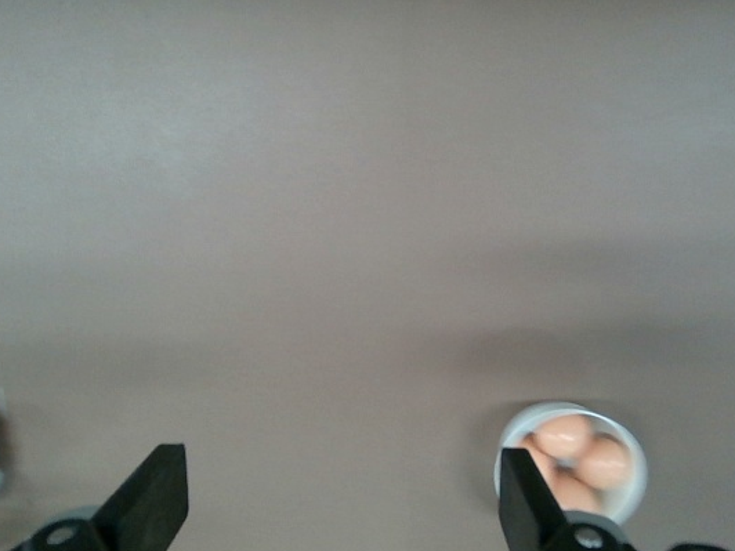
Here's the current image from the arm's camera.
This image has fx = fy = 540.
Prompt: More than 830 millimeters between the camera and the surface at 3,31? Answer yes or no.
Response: No

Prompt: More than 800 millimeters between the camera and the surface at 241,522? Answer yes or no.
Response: No

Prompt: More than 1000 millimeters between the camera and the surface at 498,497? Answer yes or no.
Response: No

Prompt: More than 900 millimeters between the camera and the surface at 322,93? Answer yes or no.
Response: No

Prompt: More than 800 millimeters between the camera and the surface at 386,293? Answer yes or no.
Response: No

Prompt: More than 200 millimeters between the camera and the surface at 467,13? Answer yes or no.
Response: Yes

